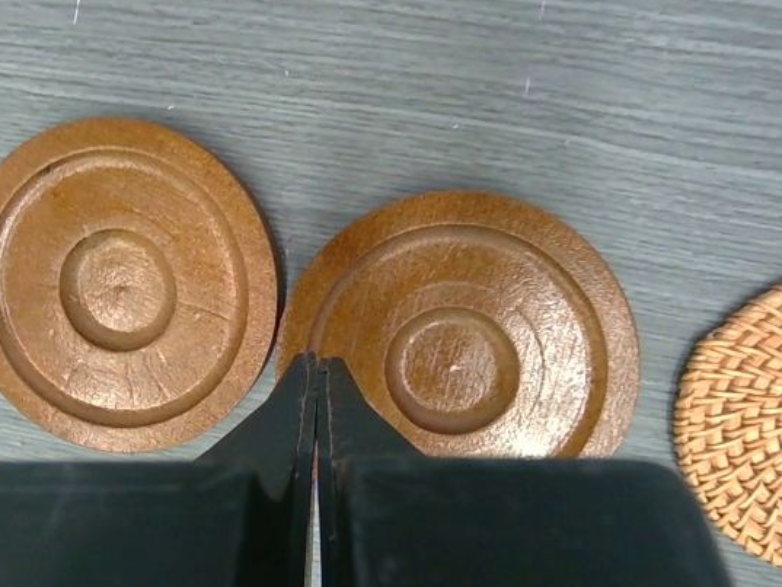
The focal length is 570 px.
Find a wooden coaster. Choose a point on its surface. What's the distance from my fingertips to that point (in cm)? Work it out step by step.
Where the fingertips would meet: pixel (317, 368), depth: about 14.9 cm
Wooden coaster: pixel (481, 325), depth: about 17.4 cm
Forward = object depth - fingertip depth = 17.4 - 14.9 = 2.5 cm
Right of the fingertips: about 4.9 cm
Down from the fingertips: about -1.0 cm
Straight-line distance = sqrt(forward^2 + right^2 + down^2) = sqrt(2.5^2 + 4.9^2 + (-1.0)^2) = 5.6 cm
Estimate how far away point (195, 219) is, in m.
0.179
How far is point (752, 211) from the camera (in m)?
0.168
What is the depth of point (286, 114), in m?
0.180
